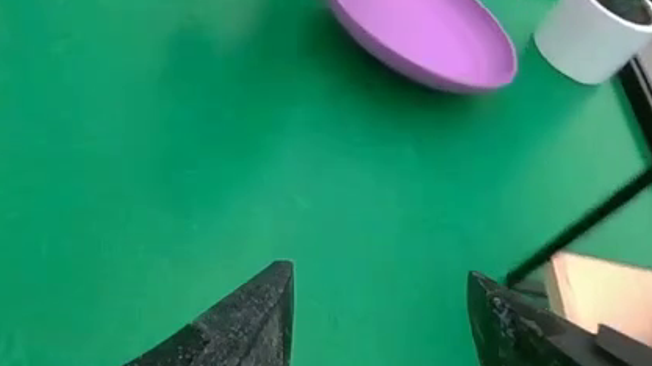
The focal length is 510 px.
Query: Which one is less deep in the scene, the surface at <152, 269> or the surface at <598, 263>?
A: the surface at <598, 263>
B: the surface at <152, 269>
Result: B
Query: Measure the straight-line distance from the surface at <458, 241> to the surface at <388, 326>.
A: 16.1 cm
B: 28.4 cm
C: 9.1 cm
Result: C
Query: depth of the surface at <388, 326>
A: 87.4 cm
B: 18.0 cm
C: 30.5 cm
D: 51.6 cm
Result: C
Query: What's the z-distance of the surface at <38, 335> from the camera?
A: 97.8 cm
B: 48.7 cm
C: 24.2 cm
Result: C
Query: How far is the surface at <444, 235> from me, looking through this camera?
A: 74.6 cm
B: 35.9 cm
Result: B
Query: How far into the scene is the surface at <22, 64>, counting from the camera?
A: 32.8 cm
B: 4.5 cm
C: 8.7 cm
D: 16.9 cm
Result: A
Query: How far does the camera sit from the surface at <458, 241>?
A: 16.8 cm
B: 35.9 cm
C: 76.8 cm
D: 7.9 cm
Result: B
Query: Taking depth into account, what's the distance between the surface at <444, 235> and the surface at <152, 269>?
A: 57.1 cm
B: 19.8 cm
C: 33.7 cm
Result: B
